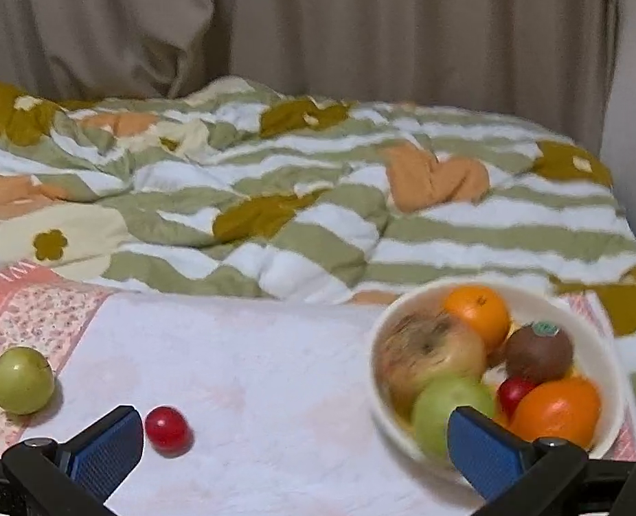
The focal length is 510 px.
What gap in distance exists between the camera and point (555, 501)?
69mm

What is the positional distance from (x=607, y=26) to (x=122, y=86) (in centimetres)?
137.2

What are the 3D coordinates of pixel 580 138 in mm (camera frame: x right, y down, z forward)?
(757, -354, 1320)

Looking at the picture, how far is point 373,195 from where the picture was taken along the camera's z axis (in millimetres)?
880

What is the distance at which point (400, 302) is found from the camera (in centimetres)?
40.1

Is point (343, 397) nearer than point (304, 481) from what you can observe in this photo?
No

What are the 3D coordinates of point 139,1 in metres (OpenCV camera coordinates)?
(-0.473, -0.709, 1.218)

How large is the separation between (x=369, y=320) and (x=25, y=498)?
0.380m

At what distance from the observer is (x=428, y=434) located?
27.6 cm

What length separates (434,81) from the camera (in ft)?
4.608

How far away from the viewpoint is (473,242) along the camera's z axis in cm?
84.3

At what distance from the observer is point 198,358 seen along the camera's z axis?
0.402m

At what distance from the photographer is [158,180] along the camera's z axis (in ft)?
3.266

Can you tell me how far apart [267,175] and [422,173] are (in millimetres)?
300

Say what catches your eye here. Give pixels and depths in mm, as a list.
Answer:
- bowl [604,349]: 355 mm
- green apple [20,379]: 333 mm
- red fruit [169,427]: 325 mm

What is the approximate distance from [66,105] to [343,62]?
840mm

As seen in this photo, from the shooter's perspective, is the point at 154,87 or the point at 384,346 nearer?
the point at 384,346

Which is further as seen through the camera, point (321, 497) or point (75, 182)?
point (75, 182)
